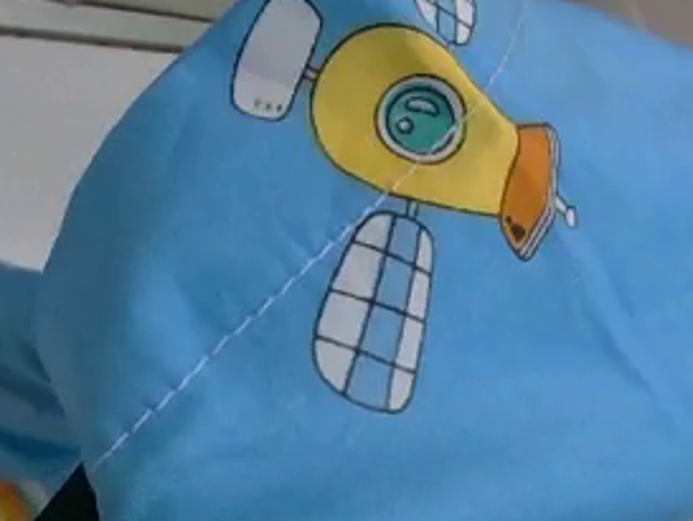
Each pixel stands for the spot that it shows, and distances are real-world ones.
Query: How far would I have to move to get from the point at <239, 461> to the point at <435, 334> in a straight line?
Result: About 0.026 m
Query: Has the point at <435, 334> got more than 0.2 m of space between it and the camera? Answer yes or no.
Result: No
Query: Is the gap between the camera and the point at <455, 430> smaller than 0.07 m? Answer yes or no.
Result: No
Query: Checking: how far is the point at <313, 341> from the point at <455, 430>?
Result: About 0.018 m
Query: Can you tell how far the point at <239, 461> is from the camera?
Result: About 0.098 m
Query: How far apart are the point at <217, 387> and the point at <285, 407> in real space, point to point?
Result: About 0.007 m
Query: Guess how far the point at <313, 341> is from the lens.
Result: About 0.105 m
